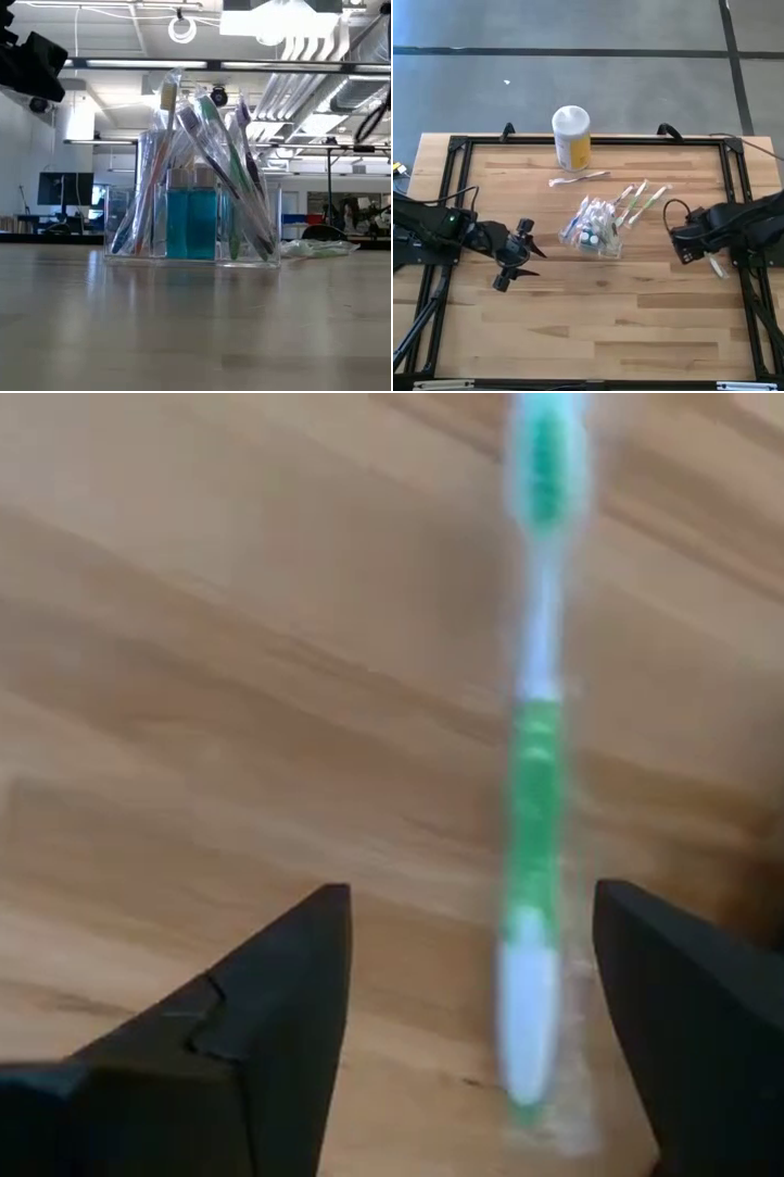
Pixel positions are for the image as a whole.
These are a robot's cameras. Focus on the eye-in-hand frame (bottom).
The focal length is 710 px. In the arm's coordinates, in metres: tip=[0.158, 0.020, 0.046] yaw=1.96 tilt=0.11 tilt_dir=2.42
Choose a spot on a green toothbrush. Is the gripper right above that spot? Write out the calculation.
Green toothbrush: pixel (532, 766)
Spot straight below the gripper: (439, 791)
Offset right in the picture ≈ 0.022 m
Offset up in the picture ≈ 0.005 m
Picture right, in the arm's axes = (cos(yaw), sin(yaw)) = (cos(1.96), sin(1.96)) = (-0.379, 0.925)
Picture up, in the arm's axes = (-sin(yaw), cos(yaw)) = (-0.925, -0.379)
Move = offset right × picture right + offset up × picture up = 0.022 × (-0.379, 0.925) + 0.005 × (-0.925, -0.379) = (-0.013, 0.018) m
Goal = tip + move = (0.158, 0.020) + (-0.013, 0.018) = (0.145, 0.038) m
Length of the move = √((-0.013)² + 0.018²) = 0.022 m
Lined up (within 0.02 m)? 0.022 ≥ 0.02, so no
